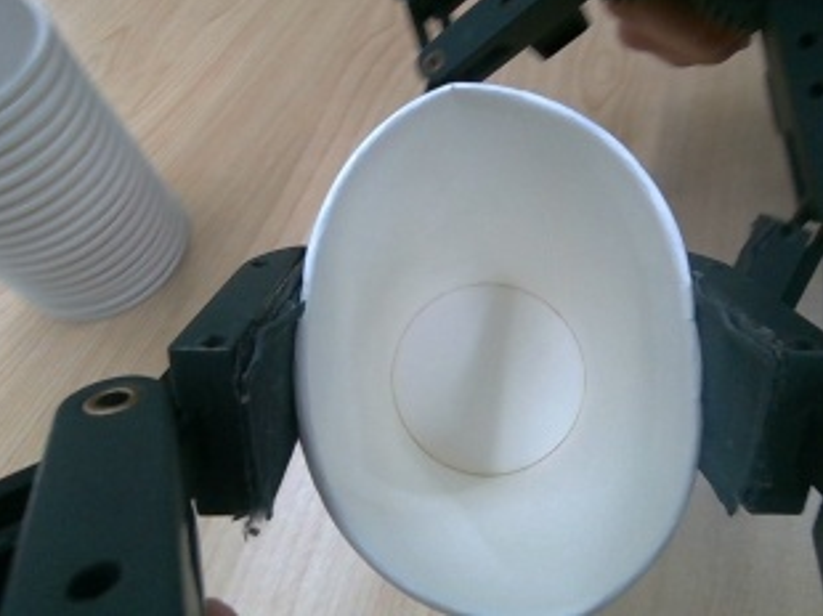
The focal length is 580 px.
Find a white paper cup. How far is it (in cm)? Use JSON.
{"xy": [487, 378], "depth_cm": 13.6}
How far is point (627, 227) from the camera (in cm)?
10.3
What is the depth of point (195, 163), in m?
0.278
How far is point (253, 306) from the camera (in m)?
0.083
